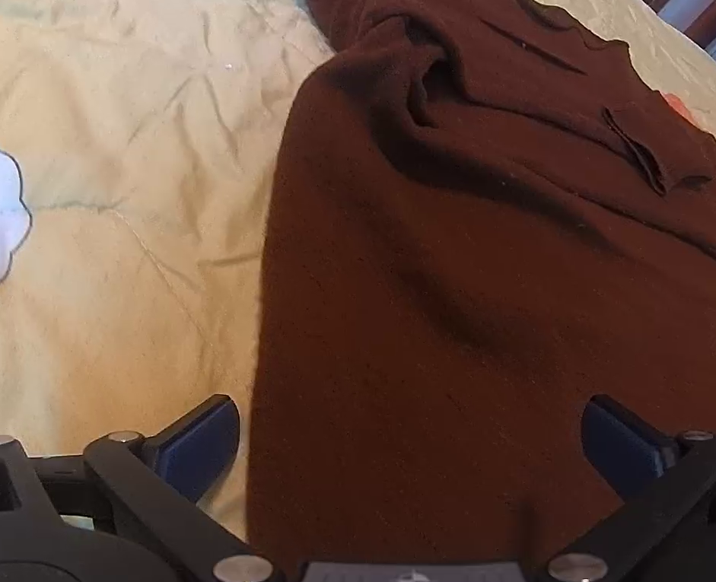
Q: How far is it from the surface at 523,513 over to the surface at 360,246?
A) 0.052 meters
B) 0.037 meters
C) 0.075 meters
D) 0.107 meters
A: D
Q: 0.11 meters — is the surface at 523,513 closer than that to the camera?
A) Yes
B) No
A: B
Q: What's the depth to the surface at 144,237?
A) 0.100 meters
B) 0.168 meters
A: B
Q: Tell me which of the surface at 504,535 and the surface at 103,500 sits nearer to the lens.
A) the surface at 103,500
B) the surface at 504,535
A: A
